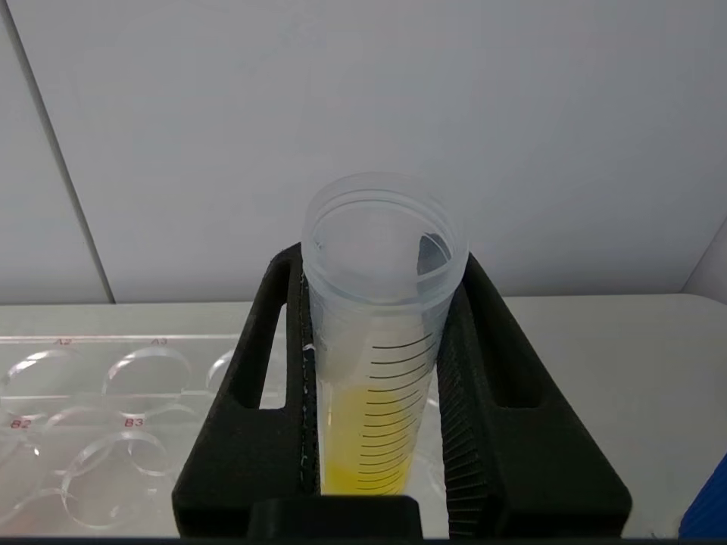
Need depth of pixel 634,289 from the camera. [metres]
Roughly 0.357 m.
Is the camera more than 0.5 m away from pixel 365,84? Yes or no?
No.
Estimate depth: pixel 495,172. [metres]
Around 0.288 m.
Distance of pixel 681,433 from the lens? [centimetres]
I'd say 25.3 cm.
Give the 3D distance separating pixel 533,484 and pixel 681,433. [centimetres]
The distance is about 23.0 cm.
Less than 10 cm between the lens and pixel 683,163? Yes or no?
No.
